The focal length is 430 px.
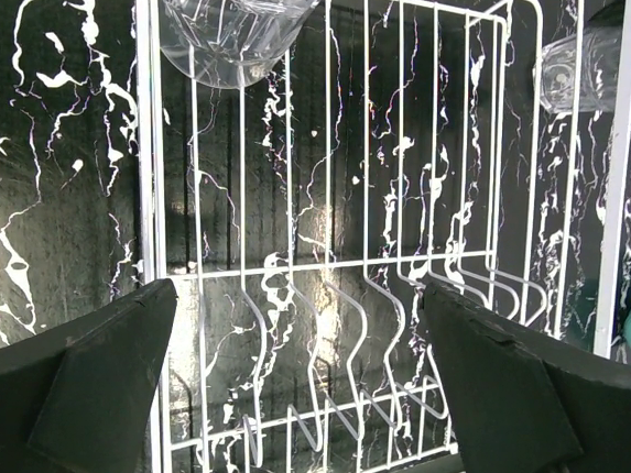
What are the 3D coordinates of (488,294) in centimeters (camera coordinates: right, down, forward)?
(16.3, 5.5, 40.8)

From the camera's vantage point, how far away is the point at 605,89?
0.360m

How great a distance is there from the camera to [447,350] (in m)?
0.127

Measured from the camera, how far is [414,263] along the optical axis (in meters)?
0.365

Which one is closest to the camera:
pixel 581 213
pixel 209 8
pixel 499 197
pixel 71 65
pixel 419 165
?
pixel 209 8

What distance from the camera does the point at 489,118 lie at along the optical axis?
0.385 metres

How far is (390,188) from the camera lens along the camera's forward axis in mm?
345

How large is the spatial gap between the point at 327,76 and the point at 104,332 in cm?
24.0

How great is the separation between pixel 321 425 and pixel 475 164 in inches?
10.16

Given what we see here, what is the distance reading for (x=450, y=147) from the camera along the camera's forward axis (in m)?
0.369

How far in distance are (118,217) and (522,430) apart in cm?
24.1

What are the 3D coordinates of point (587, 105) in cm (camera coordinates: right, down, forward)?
(24.6, -11.9, 38.9)

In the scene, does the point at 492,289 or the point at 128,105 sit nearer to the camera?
the point at 128,105

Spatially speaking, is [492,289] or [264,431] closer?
[264,431]

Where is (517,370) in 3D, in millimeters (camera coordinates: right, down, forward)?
(41, 27, 87)

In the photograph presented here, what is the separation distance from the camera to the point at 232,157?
0.285 meters

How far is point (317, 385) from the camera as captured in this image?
33.5 cm

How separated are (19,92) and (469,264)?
0.359m

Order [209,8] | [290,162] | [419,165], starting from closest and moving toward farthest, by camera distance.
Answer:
[209,8], [290,162], [419,165]

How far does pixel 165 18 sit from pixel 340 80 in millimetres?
138

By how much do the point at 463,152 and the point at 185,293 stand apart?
0.849ft

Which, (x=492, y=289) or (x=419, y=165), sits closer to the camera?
(x=419, y=165)

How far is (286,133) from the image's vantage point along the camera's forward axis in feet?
0.981
